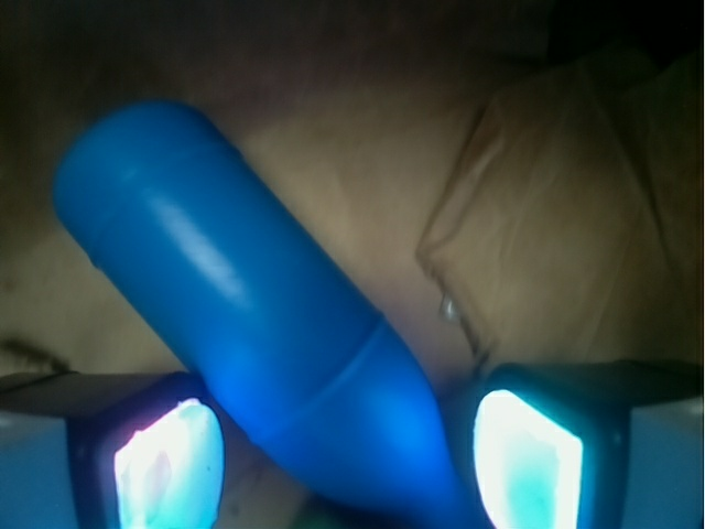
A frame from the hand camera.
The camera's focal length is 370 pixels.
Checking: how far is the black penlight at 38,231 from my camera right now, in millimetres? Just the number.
Not visible.
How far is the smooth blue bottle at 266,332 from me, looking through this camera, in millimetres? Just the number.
65
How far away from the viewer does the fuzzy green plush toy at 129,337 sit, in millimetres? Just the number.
Fuzzy green plush toy not visible.
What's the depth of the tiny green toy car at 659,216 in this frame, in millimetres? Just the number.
Not in frame.
